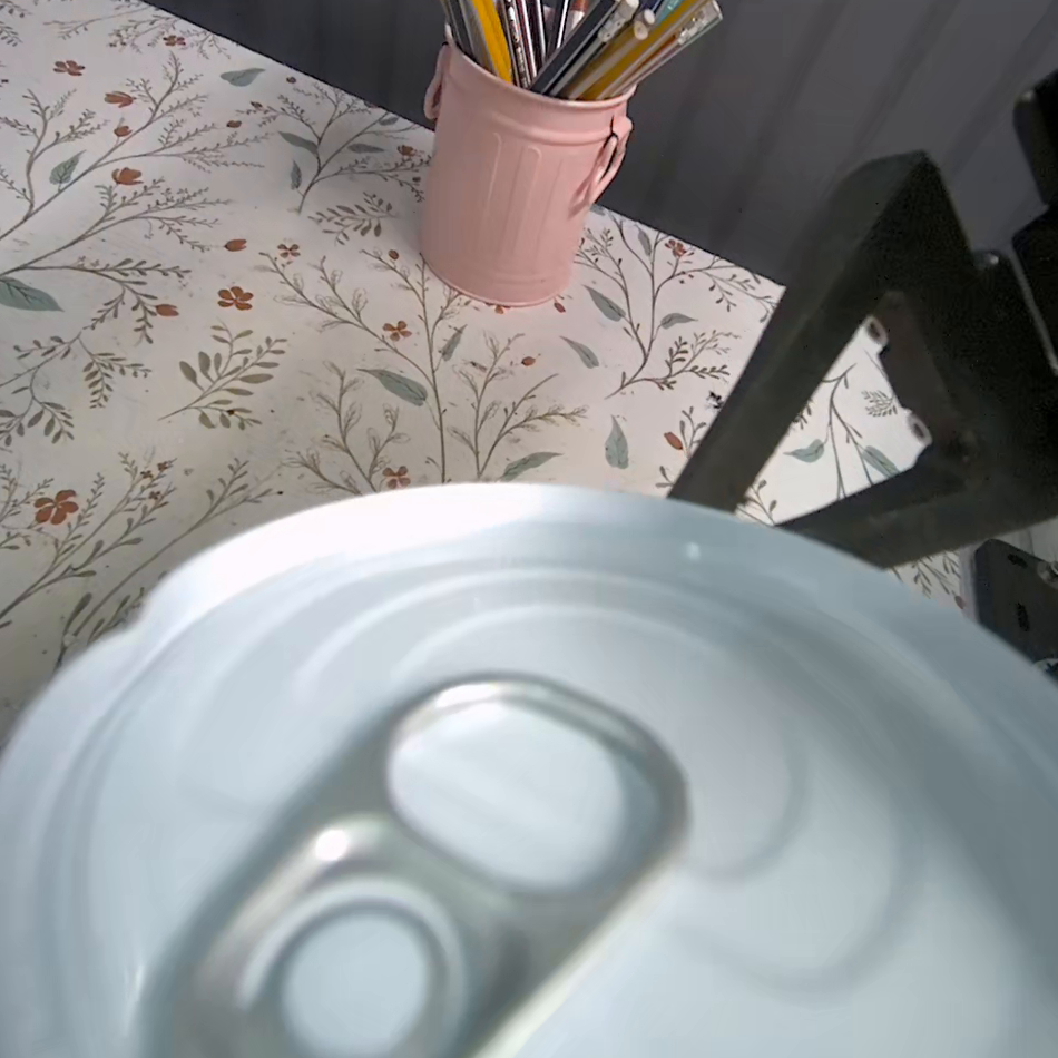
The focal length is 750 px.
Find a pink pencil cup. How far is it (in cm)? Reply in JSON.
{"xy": [528, 155], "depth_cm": 35.4}
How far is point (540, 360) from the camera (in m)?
0.398
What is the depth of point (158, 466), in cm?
30.2
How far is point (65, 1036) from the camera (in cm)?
7.1
